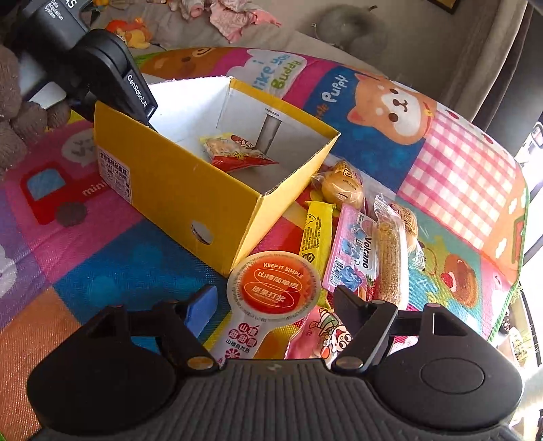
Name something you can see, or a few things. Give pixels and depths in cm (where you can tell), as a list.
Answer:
- mat [457, 169]: 33.0 cm
- round orange-lidded packet [273, 291]

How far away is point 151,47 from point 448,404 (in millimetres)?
1603

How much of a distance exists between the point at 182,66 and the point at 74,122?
28.2 centimetres

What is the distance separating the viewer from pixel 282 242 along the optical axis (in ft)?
0.733

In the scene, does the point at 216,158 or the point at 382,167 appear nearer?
the point at 216,158

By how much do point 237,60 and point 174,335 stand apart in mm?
485

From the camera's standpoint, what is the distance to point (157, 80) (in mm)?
424

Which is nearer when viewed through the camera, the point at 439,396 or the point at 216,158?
the point at 439,396

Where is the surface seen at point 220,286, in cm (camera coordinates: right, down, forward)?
(-3.8, 4.0, 17.1)

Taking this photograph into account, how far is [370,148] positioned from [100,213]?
1.211 feet

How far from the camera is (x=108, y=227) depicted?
6.50 inches

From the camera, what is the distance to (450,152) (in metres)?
0.329

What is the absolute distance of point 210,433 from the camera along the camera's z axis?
3.4 cm

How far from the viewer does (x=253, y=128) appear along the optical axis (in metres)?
0.306

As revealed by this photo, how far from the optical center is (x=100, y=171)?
18.8cm

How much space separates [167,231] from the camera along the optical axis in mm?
180

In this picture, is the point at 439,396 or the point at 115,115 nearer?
the point at 439,396

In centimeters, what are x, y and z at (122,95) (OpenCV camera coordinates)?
(-10.1, -8.8, 12.8)
